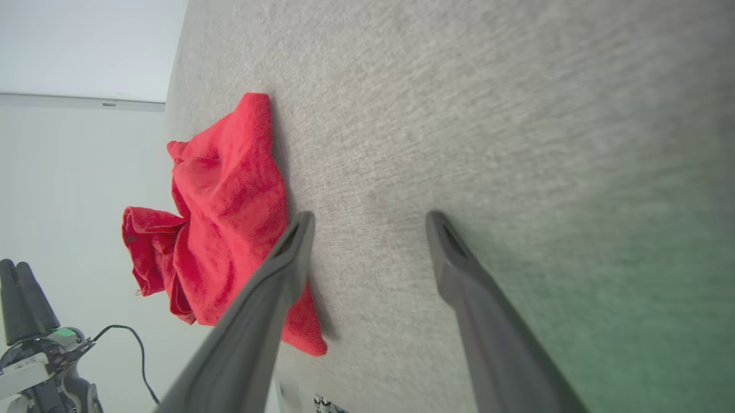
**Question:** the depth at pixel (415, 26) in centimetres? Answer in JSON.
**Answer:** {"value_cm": 9.0}

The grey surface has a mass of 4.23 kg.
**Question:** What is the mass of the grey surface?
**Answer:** The grey surface has a mass of 4.23 kg.

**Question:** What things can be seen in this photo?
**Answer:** A red cloth on a grey surface, two dark gripper fingers, part of another robot arm with a black cable, and a pale wall are in view.

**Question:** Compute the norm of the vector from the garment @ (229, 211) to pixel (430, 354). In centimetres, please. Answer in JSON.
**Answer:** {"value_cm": 12.8}

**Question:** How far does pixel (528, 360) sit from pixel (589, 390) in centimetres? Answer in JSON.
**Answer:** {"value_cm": 3.8}

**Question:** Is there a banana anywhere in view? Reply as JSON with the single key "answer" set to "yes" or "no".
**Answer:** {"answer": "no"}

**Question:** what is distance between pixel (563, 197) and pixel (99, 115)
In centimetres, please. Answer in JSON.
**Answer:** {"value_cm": 115.6}

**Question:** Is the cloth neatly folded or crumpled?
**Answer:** The cloth is crumpled.

